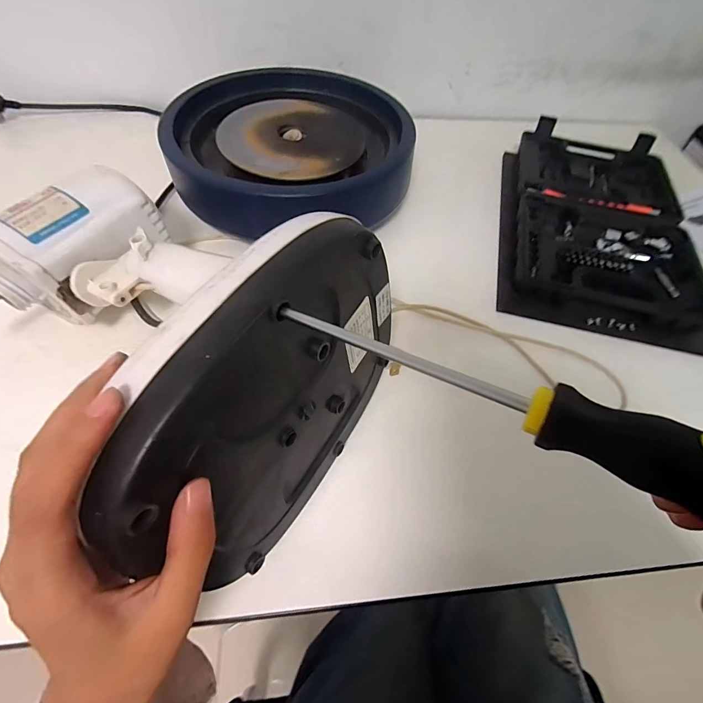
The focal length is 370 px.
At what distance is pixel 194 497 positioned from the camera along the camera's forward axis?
160 mm

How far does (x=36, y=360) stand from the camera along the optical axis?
1.212 ft

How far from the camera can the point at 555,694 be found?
338mm

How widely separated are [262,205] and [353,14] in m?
0.387

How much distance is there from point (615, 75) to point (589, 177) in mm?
270

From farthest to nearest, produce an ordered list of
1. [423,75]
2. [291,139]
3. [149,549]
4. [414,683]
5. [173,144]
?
[423,75] → [291,139] → [173,144] → [414,683] → [149,549]

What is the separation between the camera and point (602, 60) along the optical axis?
0.603 meters

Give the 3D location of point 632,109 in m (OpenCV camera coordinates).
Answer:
(0.526, -0.452, 0.663)

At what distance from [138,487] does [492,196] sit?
25.43 inches

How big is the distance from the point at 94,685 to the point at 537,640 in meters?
0.381

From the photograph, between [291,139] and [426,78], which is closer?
[291,139]

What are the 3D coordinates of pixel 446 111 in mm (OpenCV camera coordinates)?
(170, -427, 642)

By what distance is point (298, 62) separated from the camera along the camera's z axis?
590 millimetres

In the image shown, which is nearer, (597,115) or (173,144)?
(173,144)

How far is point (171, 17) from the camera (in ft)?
1.856

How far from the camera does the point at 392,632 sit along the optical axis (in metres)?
0.402

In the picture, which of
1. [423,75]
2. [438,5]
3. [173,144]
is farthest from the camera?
[423,75]

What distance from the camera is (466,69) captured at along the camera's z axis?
1.971 feet

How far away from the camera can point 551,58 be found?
1.909ft

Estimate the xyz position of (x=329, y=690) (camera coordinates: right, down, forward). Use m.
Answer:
(-0.021, 0.343, 0.381)

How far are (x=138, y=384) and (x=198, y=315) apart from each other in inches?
1.39

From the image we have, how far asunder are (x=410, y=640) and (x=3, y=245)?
0.525 meters

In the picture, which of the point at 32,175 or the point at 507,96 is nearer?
the point at 32,175
